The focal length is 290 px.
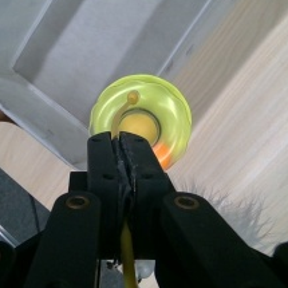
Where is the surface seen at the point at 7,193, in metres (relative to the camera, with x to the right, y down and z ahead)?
(-0.633, 0.232, 1.266)

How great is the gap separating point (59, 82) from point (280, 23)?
377 millimetres

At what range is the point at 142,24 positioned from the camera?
509 millimetres

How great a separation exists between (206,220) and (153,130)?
0.381ft

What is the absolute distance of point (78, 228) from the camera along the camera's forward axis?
63 mm

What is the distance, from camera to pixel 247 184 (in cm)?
53.0

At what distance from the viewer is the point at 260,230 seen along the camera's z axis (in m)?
0.54

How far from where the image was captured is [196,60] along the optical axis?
0.51 metres

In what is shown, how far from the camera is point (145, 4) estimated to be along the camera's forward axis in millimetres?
504

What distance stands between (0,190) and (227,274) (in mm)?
1407

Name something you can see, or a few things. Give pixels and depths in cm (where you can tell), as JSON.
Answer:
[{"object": "disc", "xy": [141, 112]}, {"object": "thin yellow stick", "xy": [129, 256], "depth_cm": 8.2}, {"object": "bin", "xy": [27, 42], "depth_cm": 53.3}]

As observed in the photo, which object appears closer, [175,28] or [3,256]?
[3,256]

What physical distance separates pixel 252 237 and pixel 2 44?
0.55 m

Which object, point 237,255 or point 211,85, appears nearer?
point 237,255

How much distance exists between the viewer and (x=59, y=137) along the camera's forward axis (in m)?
0.41

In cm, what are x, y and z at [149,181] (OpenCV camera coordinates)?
(0.1, 1.1, 8.7)

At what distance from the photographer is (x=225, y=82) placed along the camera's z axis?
1.676 ft

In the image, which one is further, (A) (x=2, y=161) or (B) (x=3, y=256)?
(A) (x=2, y=161)
